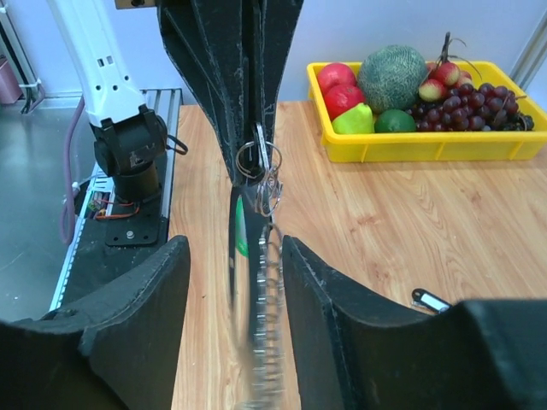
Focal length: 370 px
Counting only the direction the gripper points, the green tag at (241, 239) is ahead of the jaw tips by 0.5 centimetres.
